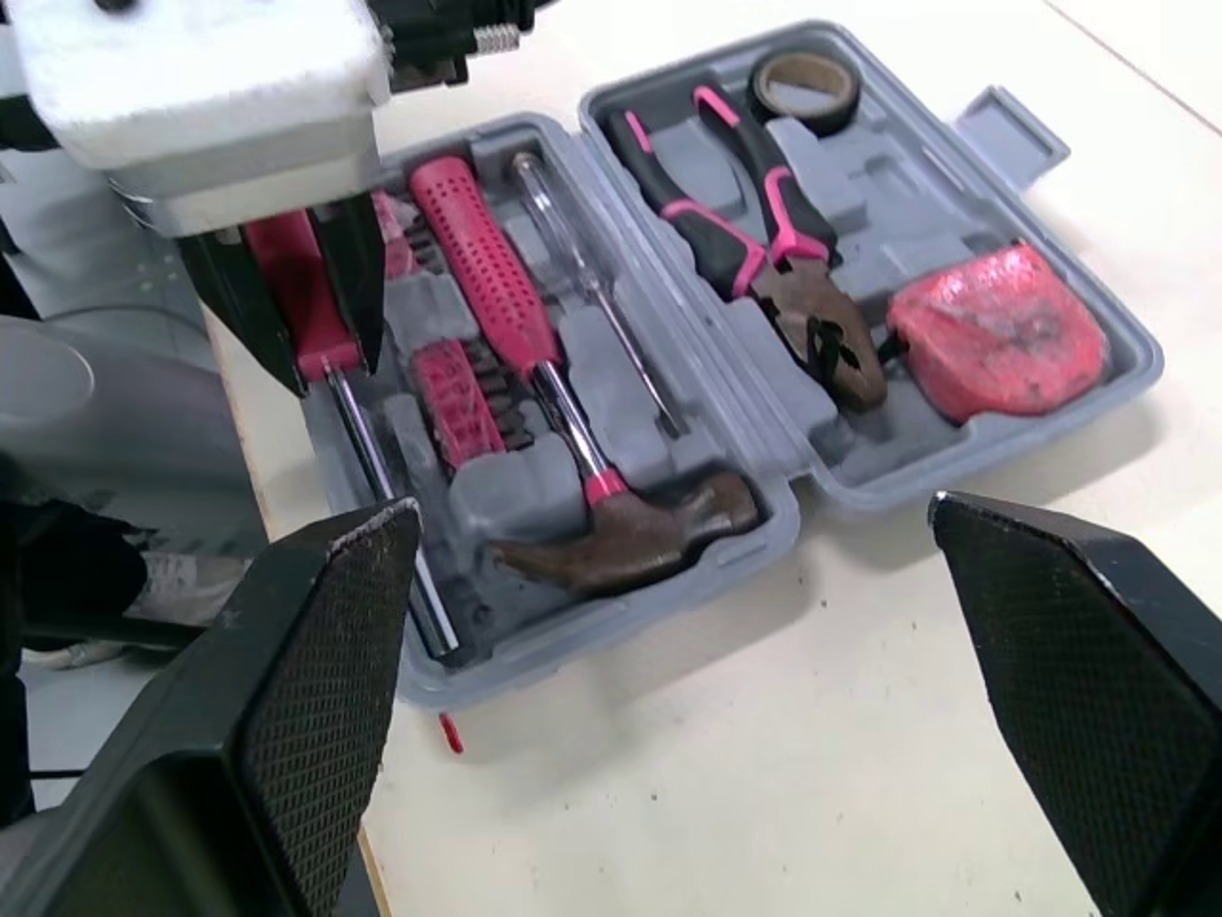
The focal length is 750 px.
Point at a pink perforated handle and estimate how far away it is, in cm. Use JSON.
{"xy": [503, 297], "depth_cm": 24.8}
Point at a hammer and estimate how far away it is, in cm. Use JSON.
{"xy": [638, 543], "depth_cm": 20.6}
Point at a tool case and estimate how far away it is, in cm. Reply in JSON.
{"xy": [919, 191], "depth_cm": 27.0}
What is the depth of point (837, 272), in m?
0.254
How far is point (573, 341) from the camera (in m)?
0.244
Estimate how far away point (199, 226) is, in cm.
12.0
